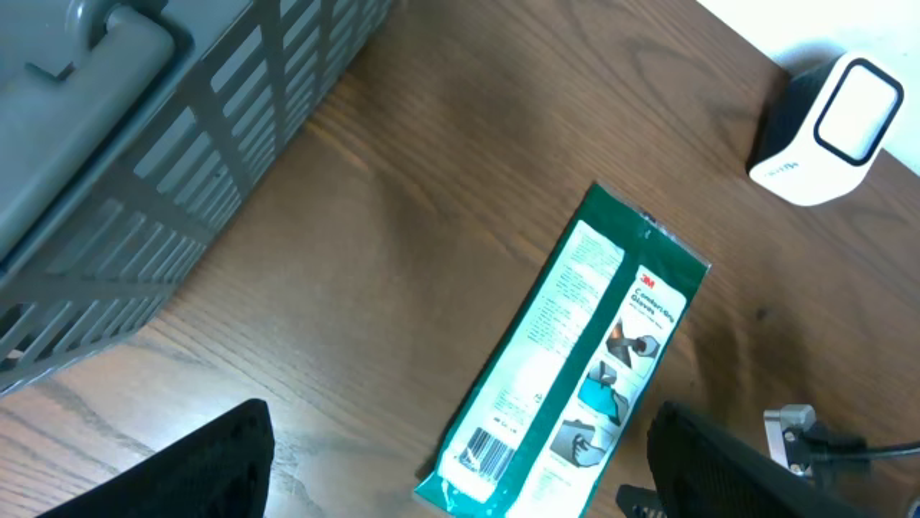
Would the green package need to move right or left in this photo to end up aligned with the gripper?

left

Look at the grey basket at (109, 235). Is the green package closer to the camera than that, or farther?

farther

Looking at this image, is the grey basket at (109, 235) placed to the right or the left of the green package?

left

gripper needs to back off from the green package — up or down in the frame?

up

In the image, does the grey basket at (109, 235) appear up or down from the green package?

up

